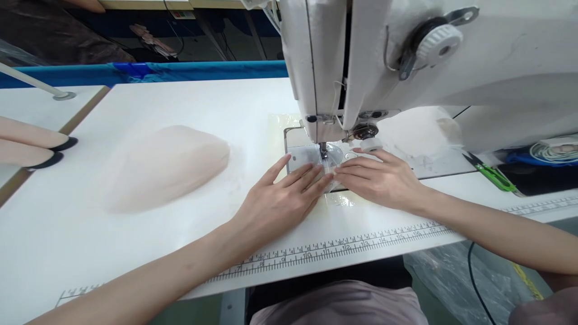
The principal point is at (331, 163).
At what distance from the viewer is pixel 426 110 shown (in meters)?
0.320

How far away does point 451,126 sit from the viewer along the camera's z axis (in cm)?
28.6

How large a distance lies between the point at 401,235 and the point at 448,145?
0.802ft

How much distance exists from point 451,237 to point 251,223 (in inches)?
10.46

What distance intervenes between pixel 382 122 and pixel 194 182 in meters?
0.351

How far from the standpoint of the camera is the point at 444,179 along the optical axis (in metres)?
0.257

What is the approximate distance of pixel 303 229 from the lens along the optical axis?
0.200 metres

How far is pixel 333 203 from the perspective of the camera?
0.220m

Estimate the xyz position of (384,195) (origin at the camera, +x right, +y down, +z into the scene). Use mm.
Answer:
(60, 48, 163)

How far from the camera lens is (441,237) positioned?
203 mm

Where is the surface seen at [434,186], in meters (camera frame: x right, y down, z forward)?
(0.179, 0.053, 0.250)

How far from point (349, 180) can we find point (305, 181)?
2.42 inches

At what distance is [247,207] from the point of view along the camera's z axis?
0.162 metres

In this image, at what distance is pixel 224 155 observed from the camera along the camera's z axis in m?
0.244

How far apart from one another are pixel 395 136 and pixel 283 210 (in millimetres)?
260

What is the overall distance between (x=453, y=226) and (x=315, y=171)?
207 millimetres

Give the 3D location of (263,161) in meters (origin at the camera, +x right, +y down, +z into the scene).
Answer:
(-0.120, -0.003, 0.253)

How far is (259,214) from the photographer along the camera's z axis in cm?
15.7
